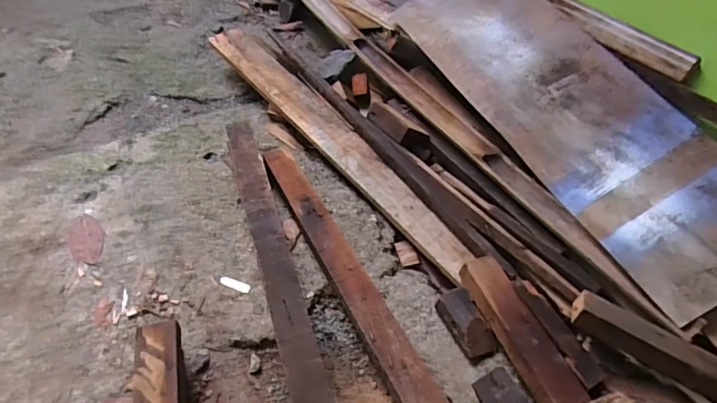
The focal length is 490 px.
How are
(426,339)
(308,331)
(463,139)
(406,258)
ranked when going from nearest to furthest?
(308,331) < (426,339) < (406,258) < (463,139)

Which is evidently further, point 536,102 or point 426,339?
point 536,102

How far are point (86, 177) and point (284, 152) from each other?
45.1 cm

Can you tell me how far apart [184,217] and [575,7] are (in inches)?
39.04

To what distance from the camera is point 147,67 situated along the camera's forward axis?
1383 mm

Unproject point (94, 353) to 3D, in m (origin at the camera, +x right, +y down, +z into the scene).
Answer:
(-0.456, 0.262, 0.851)

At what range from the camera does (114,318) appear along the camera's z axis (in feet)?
2.911

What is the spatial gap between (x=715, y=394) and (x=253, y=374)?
2.339 ft

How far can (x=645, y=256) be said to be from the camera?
2.790 ft

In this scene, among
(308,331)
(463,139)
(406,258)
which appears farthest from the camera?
(463,139)

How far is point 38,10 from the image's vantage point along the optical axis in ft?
5.192

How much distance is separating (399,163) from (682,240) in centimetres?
52.8

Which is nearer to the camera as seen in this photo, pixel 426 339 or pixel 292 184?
pixel 426 339

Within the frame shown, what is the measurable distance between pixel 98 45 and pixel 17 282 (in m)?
0.804

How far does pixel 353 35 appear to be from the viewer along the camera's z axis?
4.222ft

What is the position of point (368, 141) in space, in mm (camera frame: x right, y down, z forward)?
(21, -134, 1101)

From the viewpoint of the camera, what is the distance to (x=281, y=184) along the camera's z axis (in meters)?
1.031

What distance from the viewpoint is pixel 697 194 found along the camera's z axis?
0.861m

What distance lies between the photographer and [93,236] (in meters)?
0.997

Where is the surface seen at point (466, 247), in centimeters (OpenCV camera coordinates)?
(20.6, 8.8, 94.2)

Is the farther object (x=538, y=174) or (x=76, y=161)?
(x=76, y=161)

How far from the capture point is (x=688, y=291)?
81.4cm

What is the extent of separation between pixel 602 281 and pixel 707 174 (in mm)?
259
